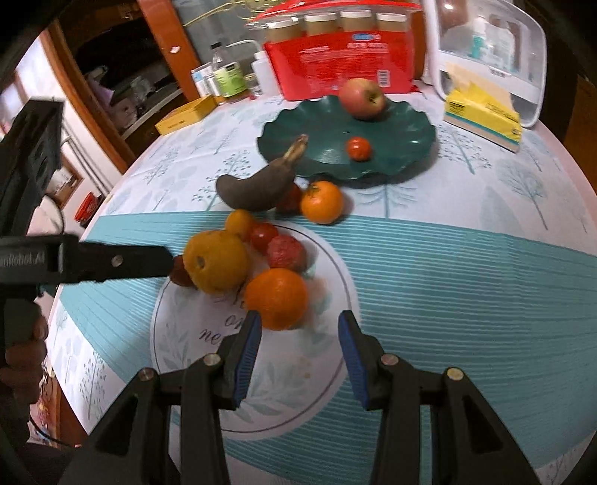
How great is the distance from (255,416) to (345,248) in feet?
0.512

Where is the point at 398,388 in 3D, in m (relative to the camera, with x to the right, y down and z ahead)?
(0.033, 0.043, 0.061)

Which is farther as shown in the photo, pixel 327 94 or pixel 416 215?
pixel 327 94

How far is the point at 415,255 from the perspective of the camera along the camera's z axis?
0.573 ft

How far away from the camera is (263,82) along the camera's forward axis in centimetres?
44.4

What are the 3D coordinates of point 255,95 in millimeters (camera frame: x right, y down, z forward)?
(-122, -441, 503)

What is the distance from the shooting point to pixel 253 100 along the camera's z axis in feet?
1.605

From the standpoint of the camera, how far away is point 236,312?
0.611ft

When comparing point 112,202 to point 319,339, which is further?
point 112,202

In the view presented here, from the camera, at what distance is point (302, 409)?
0.439ft

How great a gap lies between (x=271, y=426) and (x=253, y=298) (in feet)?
0.320

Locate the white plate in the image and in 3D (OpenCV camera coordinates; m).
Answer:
(298, 380), at (-0.001, 0.089, 0.146)

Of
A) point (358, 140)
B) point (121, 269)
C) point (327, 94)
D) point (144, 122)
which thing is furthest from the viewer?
point (144, 122)

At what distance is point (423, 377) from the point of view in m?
0.069

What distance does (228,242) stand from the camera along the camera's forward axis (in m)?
0.173

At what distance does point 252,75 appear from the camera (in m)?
0.455

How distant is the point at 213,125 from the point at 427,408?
612mm

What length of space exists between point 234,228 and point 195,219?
10.0cm
